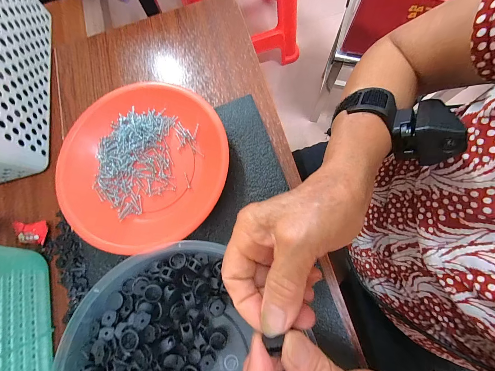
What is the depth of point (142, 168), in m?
0.240
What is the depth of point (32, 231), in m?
0.266
